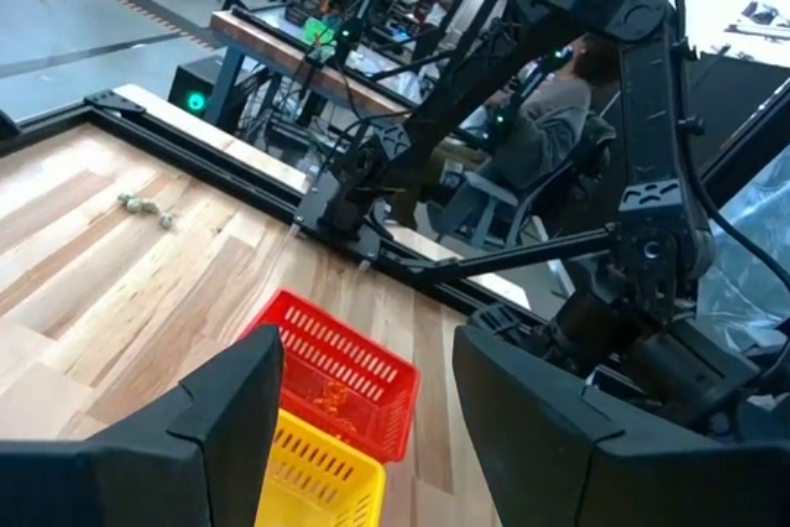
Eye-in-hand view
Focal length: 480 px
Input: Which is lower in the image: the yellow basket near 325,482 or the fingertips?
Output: In the image, the yellow basket near 325,482 appears lower than the fingertips.
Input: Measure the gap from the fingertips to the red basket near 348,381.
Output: Looks like 35.8 cm.
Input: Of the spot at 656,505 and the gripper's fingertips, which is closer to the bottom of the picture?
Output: The spot at 656,505 is closer to the bottom edge than the gripper's fingertips.
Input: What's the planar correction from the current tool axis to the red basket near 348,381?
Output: In the tool frame, pointing the fingers straight at the red basket near 348,381 calls for a shift of 0.6 cm to the right and 20.3 cm down.
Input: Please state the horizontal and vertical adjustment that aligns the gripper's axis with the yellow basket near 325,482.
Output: Go 1.5 cm to the left and 21.0 cm down.
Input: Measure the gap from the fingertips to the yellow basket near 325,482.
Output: Looks like 27.4 cm.
